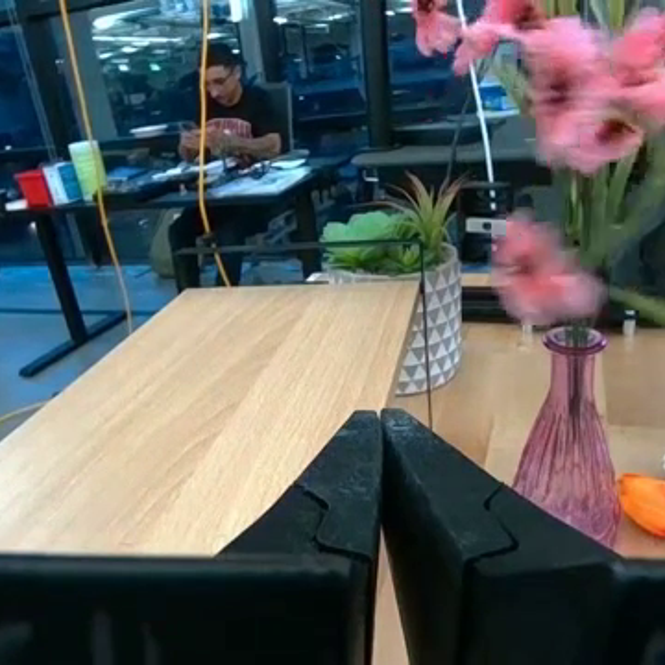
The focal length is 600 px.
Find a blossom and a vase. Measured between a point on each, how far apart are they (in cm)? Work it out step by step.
Blossom: at (656, 501), depth ≈ 38.1 cm
Vase: at (566, 468), depth ≈ 36.5 cm
Difference in the image plane ≈ 7.0 cm
Depth difference = 38.1 − 36.5 = 1.6 cm
Total distance = √(difference in the image plane² + depth difference²) = √(7.0² + 1.6²) = 7.2 cm
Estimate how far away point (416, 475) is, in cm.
8.1
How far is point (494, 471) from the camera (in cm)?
47.2
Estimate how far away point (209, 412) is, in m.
0.313
